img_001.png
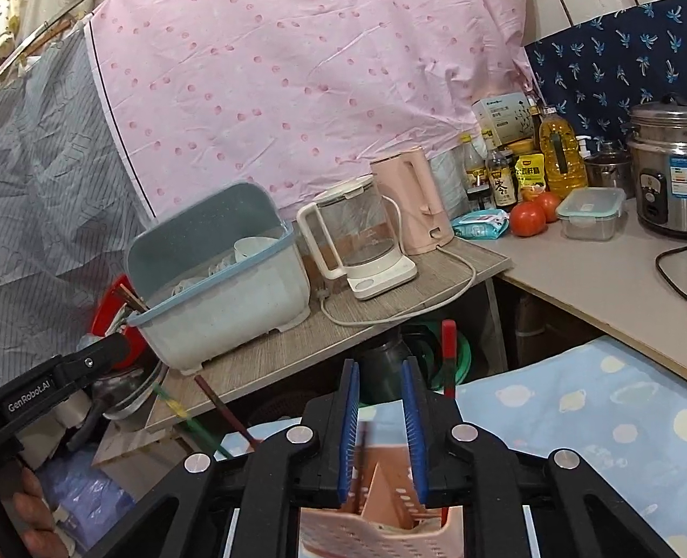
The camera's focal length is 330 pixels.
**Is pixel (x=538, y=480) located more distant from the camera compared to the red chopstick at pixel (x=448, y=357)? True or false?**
False

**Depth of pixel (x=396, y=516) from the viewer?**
Roughly 24.3 centimetres

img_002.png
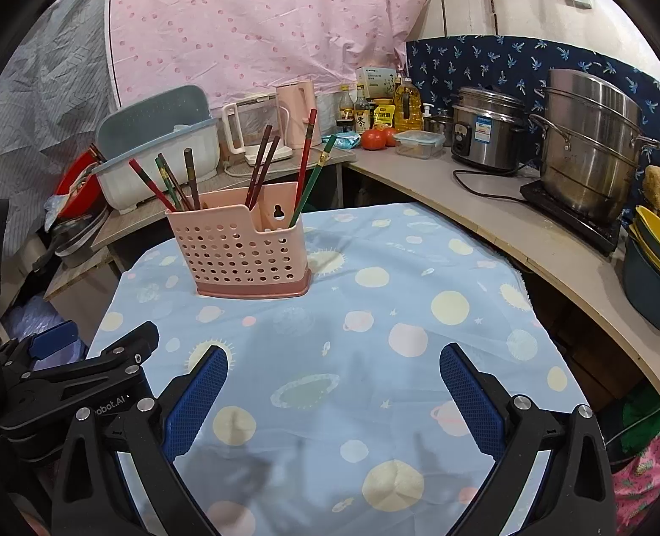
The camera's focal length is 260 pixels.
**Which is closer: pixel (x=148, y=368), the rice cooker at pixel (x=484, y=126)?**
Pixel (x=148, y=368)

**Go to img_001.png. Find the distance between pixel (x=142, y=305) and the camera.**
Roughly 68.5 centimetres

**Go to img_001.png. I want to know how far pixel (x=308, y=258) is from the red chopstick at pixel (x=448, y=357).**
Roughly 58.4 centimetres

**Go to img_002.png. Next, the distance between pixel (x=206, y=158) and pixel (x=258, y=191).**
Roughly 46.0 centimetres

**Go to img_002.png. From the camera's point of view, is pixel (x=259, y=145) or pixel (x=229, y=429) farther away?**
Pixel (x=259, y=145)

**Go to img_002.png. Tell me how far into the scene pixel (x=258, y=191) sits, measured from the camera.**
Roughly 33.1 centimetres

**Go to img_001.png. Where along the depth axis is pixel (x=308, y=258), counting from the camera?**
Roughly 73.5 centimetres

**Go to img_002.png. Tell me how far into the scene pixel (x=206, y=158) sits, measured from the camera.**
Roughly 64.8 centimetres

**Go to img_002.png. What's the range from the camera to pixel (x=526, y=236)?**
Roughly 39.4 centimetres

